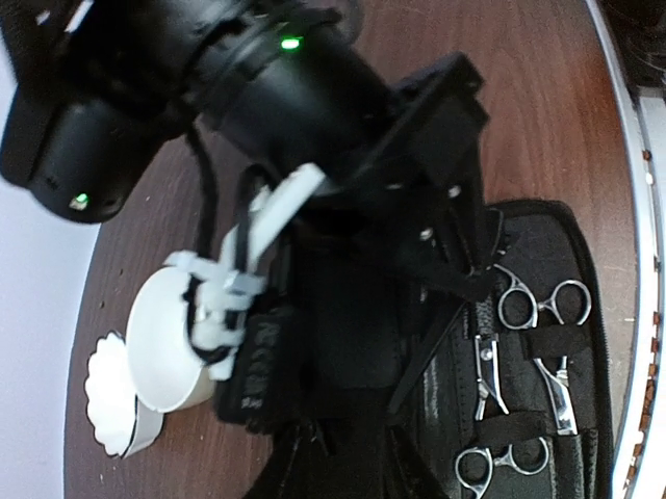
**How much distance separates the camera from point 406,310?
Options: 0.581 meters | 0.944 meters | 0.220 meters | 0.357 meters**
0.220 meters

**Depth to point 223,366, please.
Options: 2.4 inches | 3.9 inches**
3.9 inches

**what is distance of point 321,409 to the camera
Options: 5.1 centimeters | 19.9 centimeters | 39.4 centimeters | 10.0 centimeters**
19.9 centimeters

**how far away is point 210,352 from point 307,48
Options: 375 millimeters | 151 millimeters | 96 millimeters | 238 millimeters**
96 millimeters

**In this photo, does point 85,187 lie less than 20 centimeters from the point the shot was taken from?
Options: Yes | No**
Yes

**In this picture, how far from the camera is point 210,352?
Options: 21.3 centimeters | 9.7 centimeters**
9.7 centimeters

